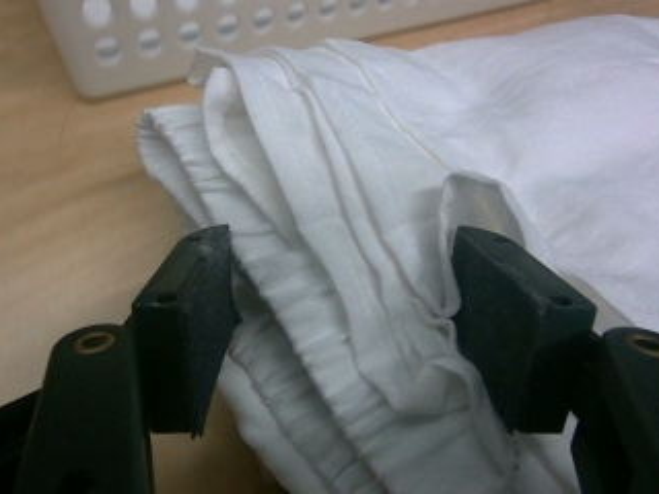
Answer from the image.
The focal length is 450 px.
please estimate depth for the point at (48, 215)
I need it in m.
roughly 0.140 meters
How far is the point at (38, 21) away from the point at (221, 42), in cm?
roughly 8.4 centimeters
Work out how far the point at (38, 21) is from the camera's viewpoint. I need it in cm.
roughly 18.2 centimeters
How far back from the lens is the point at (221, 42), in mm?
roughly 172 millimeters
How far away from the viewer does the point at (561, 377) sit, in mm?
roughly 74 millimeters
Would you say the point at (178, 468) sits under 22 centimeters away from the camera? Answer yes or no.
yes
